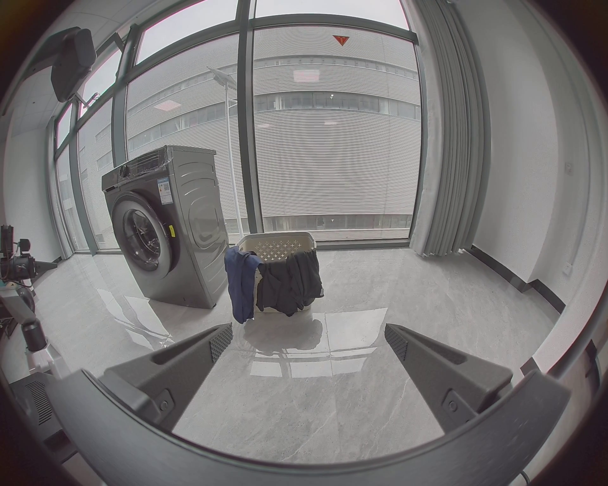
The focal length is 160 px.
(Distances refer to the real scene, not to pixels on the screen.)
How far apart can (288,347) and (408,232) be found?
1496 millimetres

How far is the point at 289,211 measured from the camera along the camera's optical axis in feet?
4.551

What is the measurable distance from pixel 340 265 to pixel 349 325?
0.536 metres

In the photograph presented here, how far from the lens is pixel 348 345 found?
0.627 m

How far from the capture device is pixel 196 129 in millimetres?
1041

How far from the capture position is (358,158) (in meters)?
1.209

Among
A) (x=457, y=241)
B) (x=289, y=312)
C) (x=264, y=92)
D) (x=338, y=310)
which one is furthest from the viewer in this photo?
(x=457, y=241)

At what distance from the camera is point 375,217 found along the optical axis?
1420 millimetres

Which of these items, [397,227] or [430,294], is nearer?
[430,294]

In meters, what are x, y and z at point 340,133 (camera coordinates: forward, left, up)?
(1.130, -0.281, 0.852)

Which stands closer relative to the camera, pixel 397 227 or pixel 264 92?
pixel 264 92

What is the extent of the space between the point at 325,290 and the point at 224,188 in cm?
113.2

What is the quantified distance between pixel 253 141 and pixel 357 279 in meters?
1.260

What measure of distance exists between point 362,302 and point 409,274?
0.495 metres

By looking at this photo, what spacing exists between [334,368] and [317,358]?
7.6 cm

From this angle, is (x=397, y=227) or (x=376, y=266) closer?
(x=376, y=266)

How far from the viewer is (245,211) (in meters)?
1.342

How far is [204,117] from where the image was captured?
3.291 feet

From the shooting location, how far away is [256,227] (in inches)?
50.09

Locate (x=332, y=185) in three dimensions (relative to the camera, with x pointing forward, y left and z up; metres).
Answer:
(1.301, -0.231, 0.472)

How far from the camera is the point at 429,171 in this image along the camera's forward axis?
101.7 centimetres

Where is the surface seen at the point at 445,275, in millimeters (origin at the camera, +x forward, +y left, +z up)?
(996, -1059, -243)

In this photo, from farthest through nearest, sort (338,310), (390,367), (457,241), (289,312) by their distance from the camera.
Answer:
(457,241), (338,310), (289,312), (390,367)
